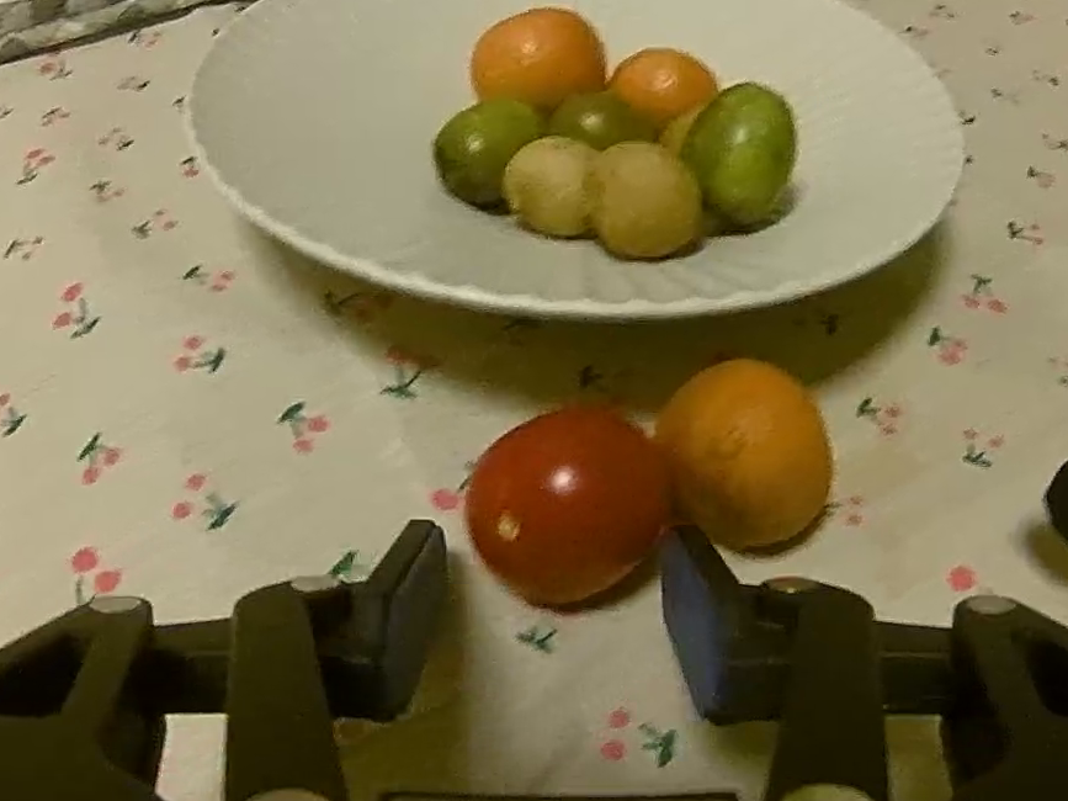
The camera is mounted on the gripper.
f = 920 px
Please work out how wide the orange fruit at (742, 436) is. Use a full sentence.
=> Width-wise, the orange fruit at (742, 436) comes in at 31 mm.
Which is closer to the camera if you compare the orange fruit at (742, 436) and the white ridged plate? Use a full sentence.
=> Looking at the orange fruit at (742, 436) and the white ridged plate, what sits nearer the lens is the orange fruit.
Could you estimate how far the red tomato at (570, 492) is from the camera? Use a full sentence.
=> Along the camera's viewing axis, the red tomato at (570, 492) is 153 mm out.
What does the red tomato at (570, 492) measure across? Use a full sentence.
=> Width-wise, the red tomato at (570, 492) comes in at 36 mm.
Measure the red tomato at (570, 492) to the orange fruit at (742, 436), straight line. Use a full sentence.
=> The Euclidean distance from the red tomato at (570, 492) to the orange fruit at (742, 436) measures 34 mm.
